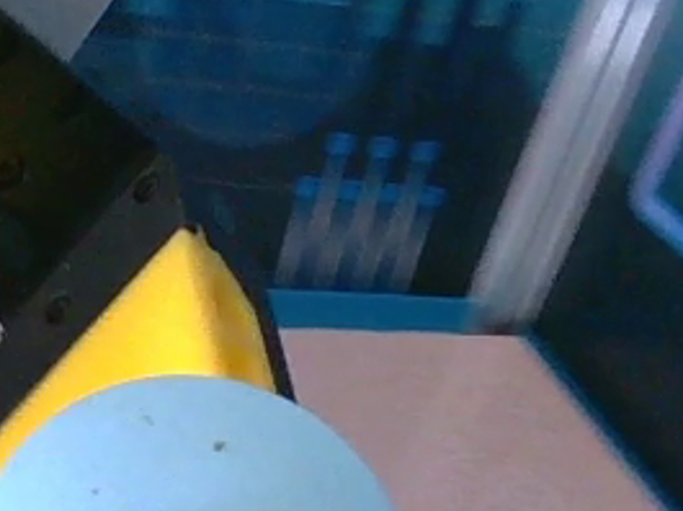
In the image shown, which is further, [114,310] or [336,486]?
[114,310]

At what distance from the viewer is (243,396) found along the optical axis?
9.1 centimetres

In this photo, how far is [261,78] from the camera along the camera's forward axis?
2.584 ft

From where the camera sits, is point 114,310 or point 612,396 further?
point 612,396

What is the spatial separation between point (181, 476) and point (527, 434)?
71.5 centimetres

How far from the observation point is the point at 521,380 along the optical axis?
33.16 inches

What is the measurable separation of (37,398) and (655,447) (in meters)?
0.704

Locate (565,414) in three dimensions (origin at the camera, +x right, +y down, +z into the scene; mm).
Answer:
(174, 125, 812)

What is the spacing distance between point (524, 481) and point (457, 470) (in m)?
0.049

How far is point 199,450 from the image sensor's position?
0.087m

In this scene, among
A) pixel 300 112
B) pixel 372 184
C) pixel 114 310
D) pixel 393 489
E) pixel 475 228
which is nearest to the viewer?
pixel 114 310

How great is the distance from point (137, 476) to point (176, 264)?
0.252ft

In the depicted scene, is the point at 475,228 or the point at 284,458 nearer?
the point at 284,458

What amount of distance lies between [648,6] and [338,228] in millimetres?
285

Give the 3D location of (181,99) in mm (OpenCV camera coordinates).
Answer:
(-121, -116, 773)

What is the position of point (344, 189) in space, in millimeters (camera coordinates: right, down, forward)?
(0, -53, 863)

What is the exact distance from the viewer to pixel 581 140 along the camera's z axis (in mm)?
883

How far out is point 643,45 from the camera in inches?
33.28

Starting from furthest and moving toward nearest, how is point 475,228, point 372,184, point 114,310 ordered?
1. point 475,228
2. point 372,184
3. point 114,310

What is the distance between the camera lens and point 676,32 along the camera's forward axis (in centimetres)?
82.5

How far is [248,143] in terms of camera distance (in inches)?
31.92

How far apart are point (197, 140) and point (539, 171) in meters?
0.297

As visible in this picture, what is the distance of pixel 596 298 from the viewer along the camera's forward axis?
2.879 ft
